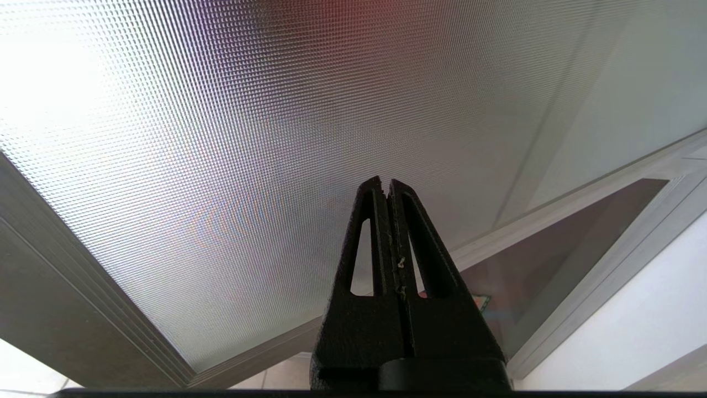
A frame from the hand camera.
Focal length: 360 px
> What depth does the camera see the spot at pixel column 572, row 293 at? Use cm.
approximately 61.1 cm
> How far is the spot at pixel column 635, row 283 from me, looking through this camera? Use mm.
approximately 561 mm
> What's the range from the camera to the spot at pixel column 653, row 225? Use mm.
approximately 472 mm
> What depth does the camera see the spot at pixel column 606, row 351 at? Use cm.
approximately 63.9 cm
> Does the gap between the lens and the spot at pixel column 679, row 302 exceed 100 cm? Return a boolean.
false
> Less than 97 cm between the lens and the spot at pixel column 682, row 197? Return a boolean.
true
